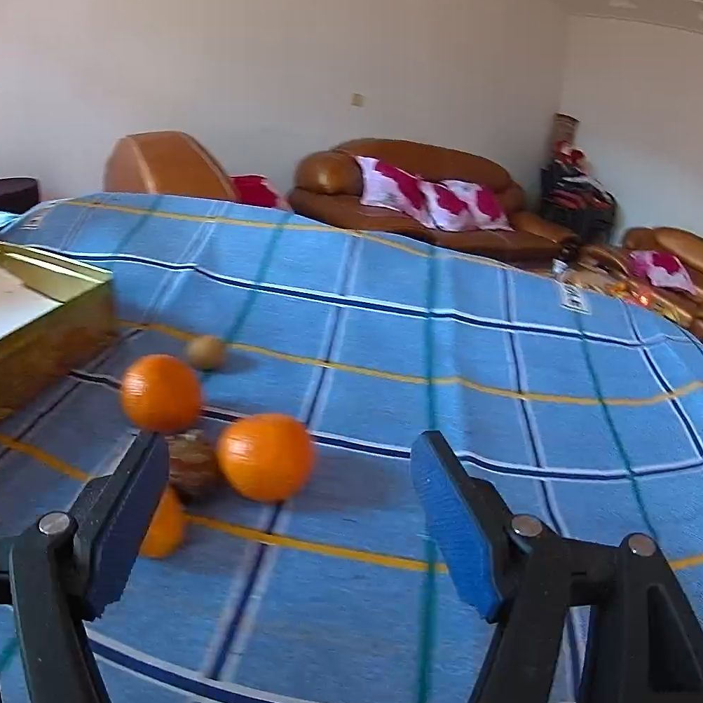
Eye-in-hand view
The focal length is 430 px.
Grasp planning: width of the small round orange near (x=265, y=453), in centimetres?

4.4

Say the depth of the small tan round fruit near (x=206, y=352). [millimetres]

295

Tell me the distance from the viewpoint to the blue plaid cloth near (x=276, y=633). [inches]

5.4

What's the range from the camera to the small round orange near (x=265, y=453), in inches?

7.5

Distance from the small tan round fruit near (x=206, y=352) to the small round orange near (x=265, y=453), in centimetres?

12.0

